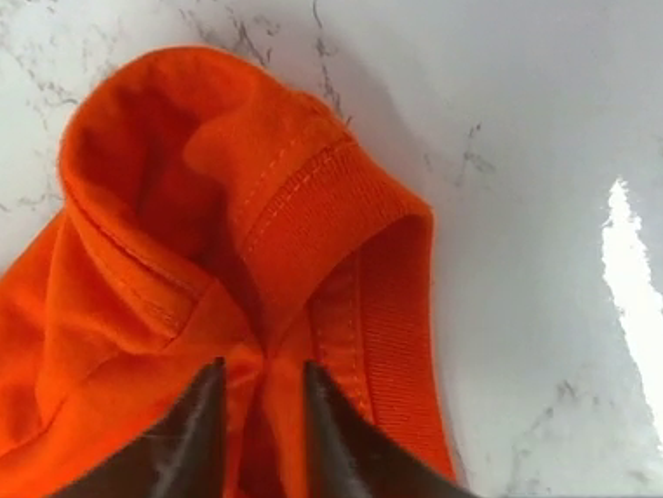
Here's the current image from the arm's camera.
Query: Is the collar at pixel <293, 216> less than 2.6 inches from where the fingers end?
Result: yes
